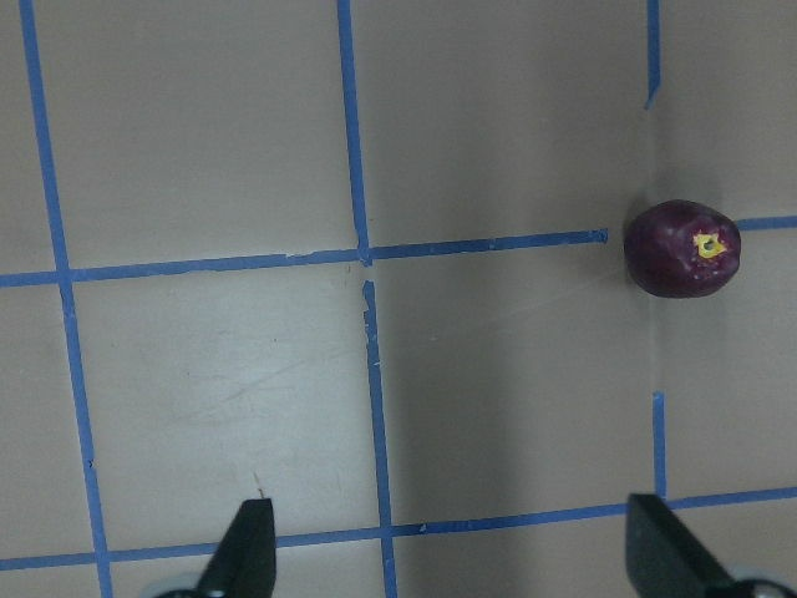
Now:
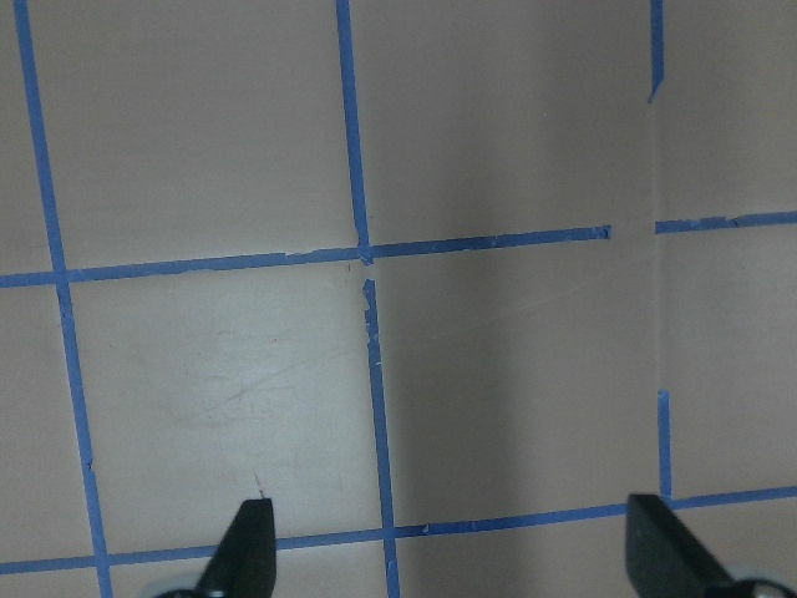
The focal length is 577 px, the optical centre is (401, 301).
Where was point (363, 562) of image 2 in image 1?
[360, 561]
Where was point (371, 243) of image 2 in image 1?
[371, 245]
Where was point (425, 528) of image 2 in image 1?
[422, 527]
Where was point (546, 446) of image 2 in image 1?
[542, 447]
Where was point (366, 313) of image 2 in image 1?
[365, 314]
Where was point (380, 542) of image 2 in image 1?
[377, 541]
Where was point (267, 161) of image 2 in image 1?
[268, 163]
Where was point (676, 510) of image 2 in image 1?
[675, 510]
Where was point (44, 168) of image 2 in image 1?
[48, 169]
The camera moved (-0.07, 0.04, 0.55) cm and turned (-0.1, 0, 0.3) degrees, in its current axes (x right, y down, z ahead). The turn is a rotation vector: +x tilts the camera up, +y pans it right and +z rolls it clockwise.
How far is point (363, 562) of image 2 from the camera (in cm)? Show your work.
Match in image 1: (360, 561)
Lens distortion: small
Corrected for the turn = (360, 561) rotated by (0.1, 0, -0.3) degrees = (361, 560)
Parallax in x = 361 − 363 = -2 px, too small to triangulate
Estimated depth ≈ 49.1 cm
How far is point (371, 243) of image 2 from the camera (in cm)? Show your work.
Match in image 1: (371, 245)
Lens distortion: small
Corrected for the turn = (371, 245) rotated by (0.1, 0, -0.3) degrees = (371, 244)
Parallax in y = 244 − 243 = 1 px, too small to triangulate
Estimated depth ≈ 46.0 cm
